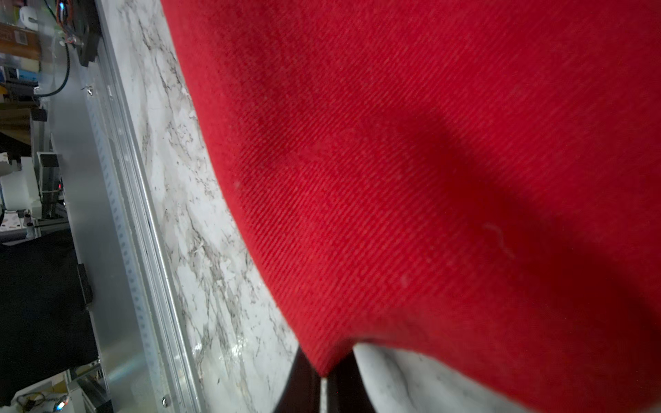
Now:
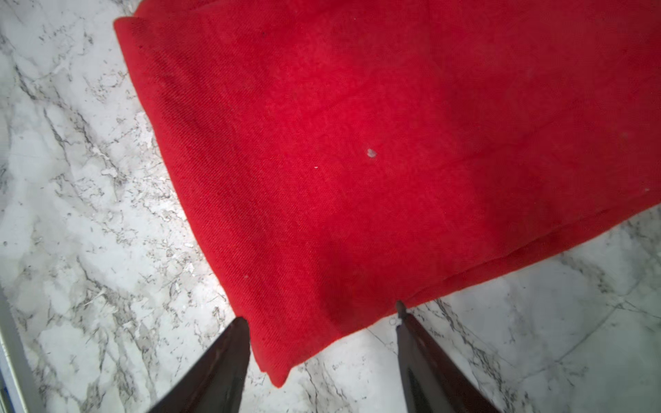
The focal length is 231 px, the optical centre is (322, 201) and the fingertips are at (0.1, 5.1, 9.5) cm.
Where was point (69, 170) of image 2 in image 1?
[173, 117]
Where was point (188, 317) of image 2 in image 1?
[263, 297]
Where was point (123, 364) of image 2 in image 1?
[220, 319]
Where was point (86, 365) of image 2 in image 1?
[200, 307]
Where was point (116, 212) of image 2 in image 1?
[201, 160]
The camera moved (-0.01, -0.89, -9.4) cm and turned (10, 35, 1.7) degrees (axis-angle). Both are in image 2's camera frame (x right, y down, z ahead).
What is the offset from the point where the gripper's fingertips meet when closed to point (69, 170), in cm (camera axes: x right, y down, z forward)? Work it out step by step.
Match in image 1: (173, 117)
Lens distortion: small
Without the rotation = (173, 117) rotated by (-10, -35, -1.7) degrees = (-207, 106)
Disparity in x = -207 - 69 = -276 px
Pixels from centre = -207 - 322 = -529 px
Depth = (focal length · move right - pixels from centre · move ahead) / disparity = (231 · (-0.01) - (-529) · (-9.4)) / (-276) = (-2.31 - 4972.6) / (-276) = -4974.91 / (-276) = 18.0 cm
Right of the camera ≈ -19.7 cm
Down from the camera ≈ -2.2 cm
From the fingertips = (right, down, depth) - fingertips = (-19.7, -2.2, 18.0) - (0.1, 5.1, 9.5) = (-19.8, -7.3, 8.5) cm
Would closing now pinch that exact spot? no
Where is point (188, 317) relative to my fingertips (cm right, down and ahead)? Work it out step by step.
Match in image 1: (263, 297)
Lens distortion: small
Without the rotation = (263, 297) rotated by (-10, -35, -1.7) degrees = (33, 424)
Disparity in x = 33 - 188 = -155 px
Pixels from centre = 33 - 322 = -289 px
Depth = (focal length · move right - pixels from centre · move ahead) / disparity = (231 · (-0.01) - (-289) · (-9.4)) / (-155) = (-2.31 - 2716.6) / (-155) = -2718.91 / (-155) = 17.5 cm
Right of the camera ≈ -10.1 cm
Down from the camera ≈ 8.2 cm
From the fingertips = (right, down, depth) - fingertips = (-10.1, 8.2, 17.5) - (0.1, 5.1, 9.5) = (-10.2, 3.1, 8.0) cm
Would closing now pinch that exact spot? no
